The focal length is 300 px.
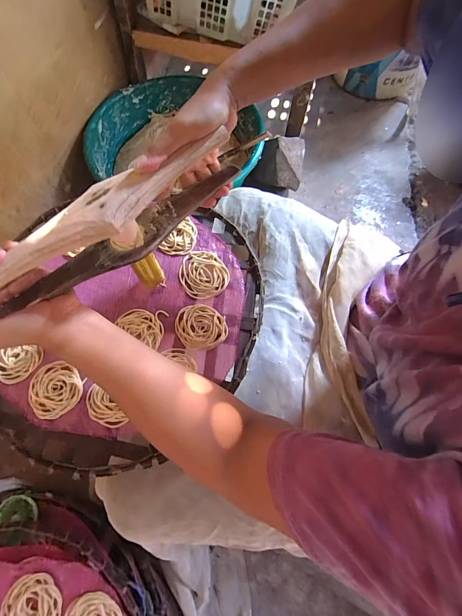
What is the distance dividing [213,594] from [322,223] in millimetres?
633

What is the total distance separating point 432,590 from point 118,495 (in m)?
0.324

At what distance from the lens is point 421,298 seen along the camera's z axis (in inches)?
12.30

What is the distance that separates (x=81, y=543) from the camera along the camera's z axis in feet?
1.415

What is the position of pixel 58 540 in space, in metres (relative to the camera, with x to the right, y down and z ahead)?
(-0.241, 0.314, 0.428)

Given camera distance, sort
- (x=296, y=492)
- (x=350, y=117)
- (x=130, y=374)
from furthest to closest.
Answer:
(x=350, y=117)
(x=130, y=374)
(x=296, y=492)

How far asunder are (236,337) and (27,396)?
274mm

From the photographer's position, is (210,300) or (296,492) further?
(210,300)

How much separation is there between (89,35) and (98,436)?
2.718 ft

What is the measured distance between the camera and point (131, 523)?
1.232ft

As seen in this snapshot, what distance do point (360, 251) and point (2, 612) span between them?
69.9cm

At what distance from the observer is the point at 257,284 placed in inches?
16.98

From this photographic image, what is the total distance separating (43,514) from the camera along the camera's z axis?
17.51 inches

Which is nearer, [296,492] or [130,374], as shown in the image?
[296,492]

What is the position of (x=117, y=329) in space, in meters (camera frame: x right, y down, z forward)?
(-0.128, 0.020, 0.321)

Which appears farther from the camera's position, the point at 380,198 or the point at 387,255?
the point at 380,198

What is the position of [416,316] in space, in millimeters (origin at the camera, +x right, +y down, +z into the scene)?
(180, 4, 317)

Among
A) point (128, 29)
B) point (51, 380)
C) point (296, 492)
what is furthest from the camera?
point (128, 29)

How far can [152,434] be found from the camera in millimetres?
282

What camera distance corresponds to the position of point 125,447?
0.350 meters

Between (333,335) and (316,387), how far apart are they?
0.253 feet

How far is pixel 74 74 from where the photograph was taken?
1.916 feet

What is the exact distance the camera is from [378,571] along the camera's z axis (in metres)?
0.181
